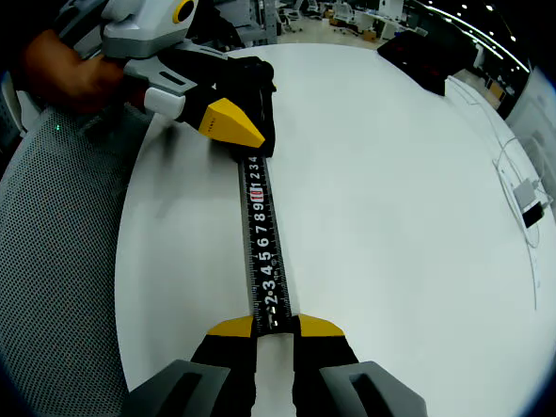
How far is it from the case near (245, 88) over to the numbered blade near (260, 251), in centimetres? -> 13.7
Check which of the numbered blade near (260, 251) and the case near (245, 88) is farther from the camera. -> case
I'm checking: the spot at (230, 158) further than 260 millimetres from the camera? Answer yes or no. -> No
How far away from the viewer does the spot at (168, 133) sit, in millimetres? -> 214
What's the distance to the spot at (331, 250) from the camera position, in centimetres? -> 14.2
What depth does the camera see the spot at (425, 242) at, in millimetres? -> 141
